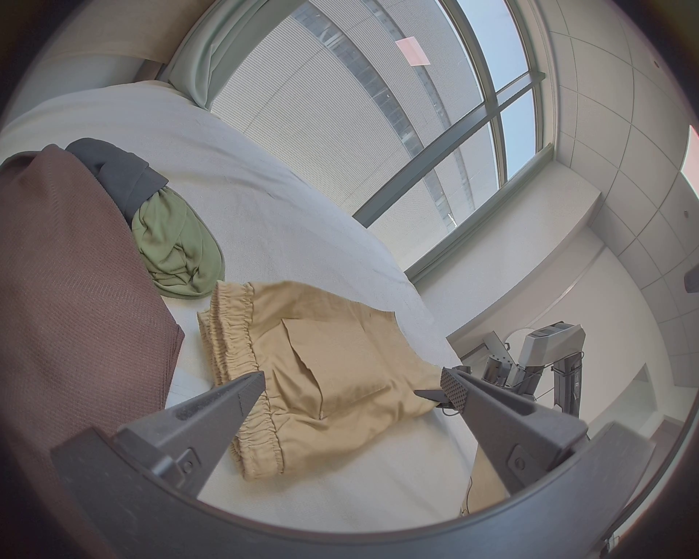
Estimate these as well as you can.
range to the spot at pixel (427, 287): 203.3 centimeters.
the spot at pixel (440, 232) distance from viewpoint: 197.1 centimeters.
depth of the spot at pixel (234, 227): 27.2 centimeters.
